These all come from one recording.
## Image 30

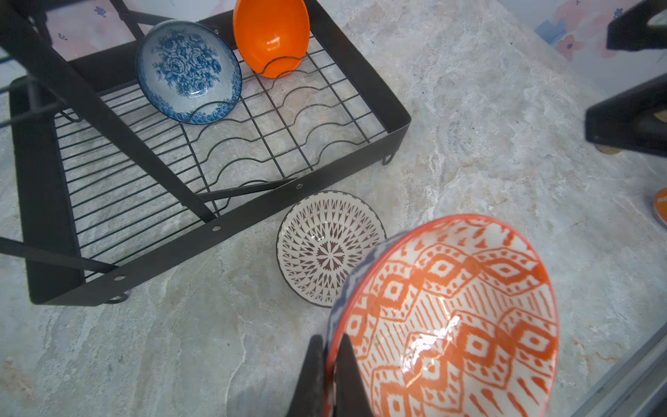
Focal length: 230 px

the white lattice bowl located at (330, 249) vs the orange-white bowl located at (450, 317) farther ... white lattice bowl
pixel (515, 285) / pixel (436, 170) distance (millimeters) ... 247
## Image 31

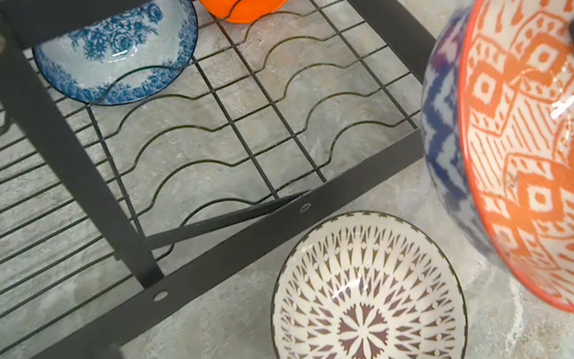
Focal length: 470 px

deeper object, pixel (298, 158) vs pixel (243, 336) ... pixel (298, 158)
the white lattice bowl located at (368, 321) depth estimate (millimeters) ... 323
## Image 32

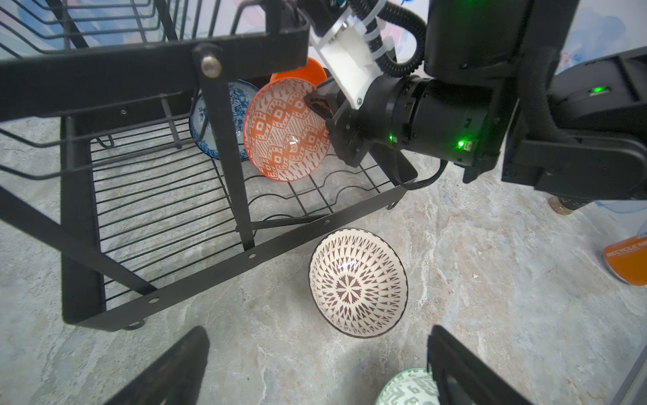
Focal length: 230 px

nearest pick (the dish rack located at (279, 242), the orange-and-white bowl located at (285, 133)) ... dish rack
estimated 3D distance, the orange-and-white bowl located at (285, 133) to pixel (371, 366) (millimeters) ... 292
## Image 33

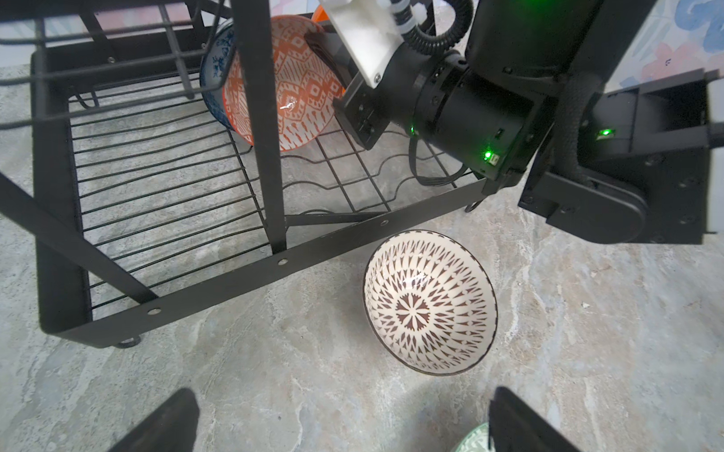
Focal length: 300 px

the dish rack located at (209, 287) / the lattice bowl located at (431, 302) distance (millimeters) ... 198
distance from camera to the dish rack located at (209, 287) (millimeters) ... 221
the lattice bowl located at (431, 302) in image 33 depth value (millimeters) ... 296
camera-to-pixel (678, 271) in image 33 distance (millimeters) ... 392
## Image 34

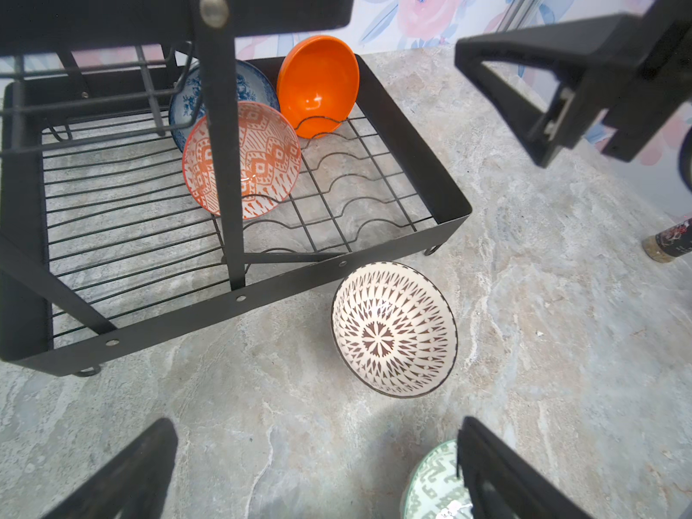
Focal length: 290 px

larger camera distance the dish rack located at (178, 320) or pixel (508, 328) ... pixel (508, 328)
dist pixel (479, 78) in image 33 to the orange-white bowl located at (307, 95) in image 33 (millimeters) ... 169
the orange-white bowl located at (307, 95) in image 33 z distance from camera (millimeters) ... 298
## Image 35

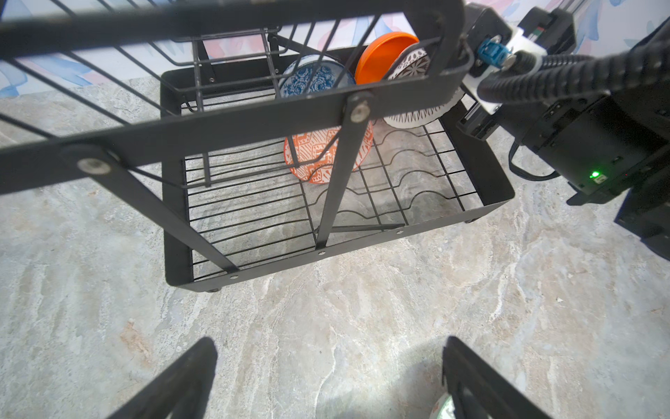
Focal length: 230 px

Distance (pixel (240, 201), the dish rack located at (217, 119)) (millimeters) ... 268
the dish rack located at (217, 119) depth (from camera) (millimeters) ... 82
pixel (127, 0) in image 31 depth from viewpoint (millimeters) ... 143
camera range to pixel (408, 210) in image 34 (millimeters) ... 403
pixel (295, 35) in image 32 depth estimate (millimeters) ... 108
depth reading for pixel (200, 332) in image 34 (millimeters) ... 265
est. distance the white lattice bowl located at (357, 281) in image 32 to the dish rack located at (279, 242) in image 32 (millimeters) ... 114
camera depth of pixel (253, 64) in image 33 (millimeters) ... 106
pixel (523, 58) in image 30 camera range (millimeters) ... 432
